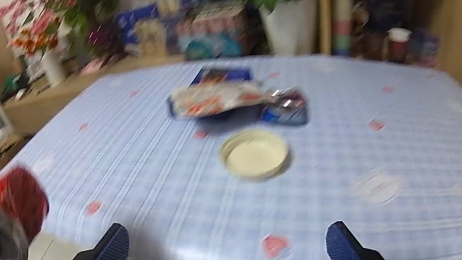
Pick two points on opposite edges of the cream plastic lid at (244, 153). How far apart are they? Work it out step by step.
Actual size ≈ 9.3 cm
Edge pixels: (219, 153), (288, 153)
Size in pixels = 288 - 219 = 69 px
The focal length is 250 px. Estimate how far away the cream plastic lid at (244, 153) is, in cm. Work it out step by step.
Depth = focal length · actual size / size in pixels = 250 · 9.3 / 69 = 33.7 cm
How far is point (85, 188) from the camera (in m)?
0.344
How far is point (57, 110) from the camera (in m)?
1.006
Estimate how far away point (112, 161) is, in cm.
38.6
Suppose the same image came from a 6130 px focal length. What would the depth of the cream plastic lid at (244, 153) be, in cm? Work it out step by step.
Depth = focal length · actual size / size in pixels = 6130 · 9.3 / 69 = 826.2 cm
